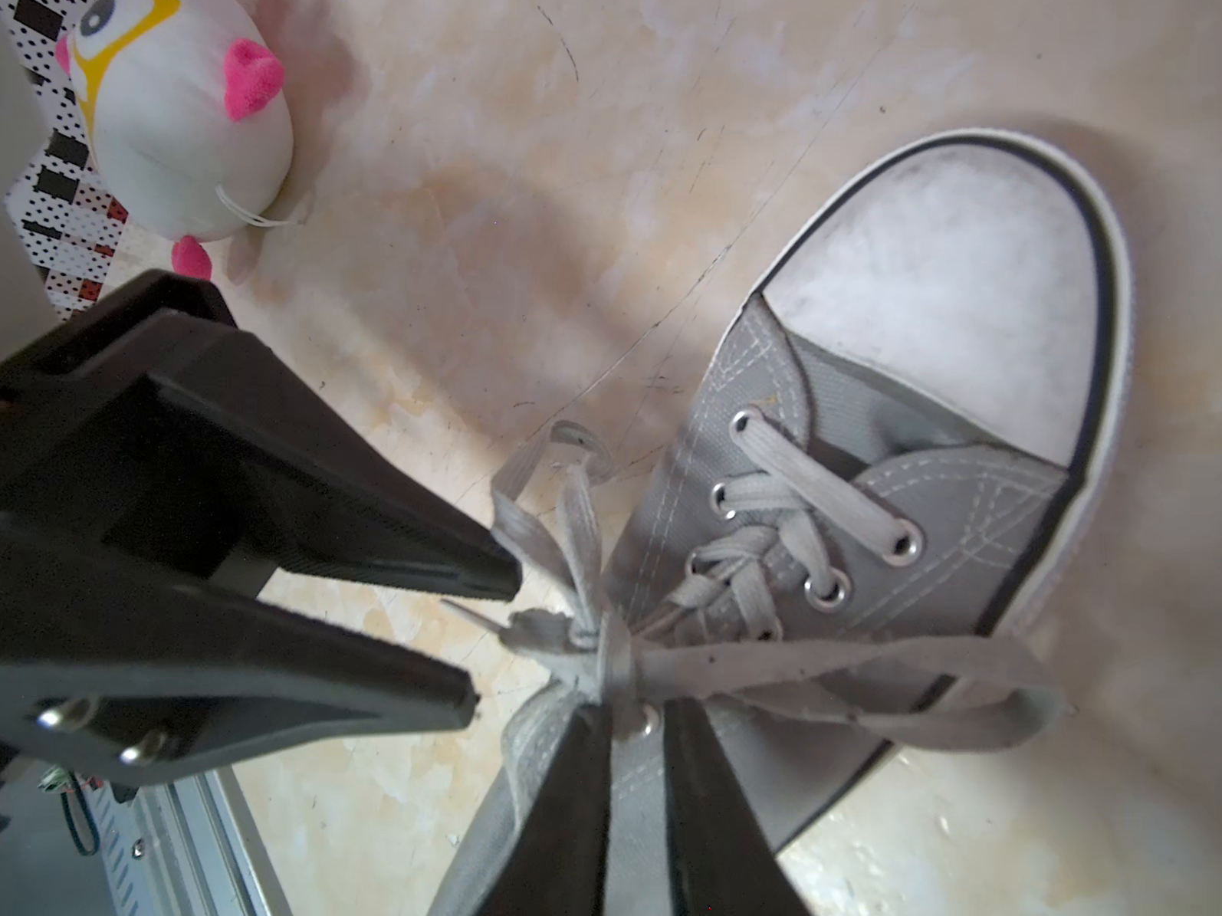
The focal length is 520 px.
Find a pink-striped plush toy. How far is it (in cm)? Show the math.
Location: (173, 67)
Edges: (101, 173), (274, 56)
Size in pixels = √((274 - 101)² + (173 - 56)²) = 209 px
Physical size ≈ 10.7 cm
Distance = focal length × physical size / size in pixels = 520 × 10.7 / 209 = 26.6 cm
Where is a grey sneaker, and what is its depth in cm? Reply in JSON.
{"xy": [858, 521], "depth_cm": 10.6}
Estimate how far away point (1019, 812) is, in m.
0.12
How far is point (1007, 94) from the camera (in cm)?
13.6
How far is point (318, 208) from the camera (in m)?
0.29
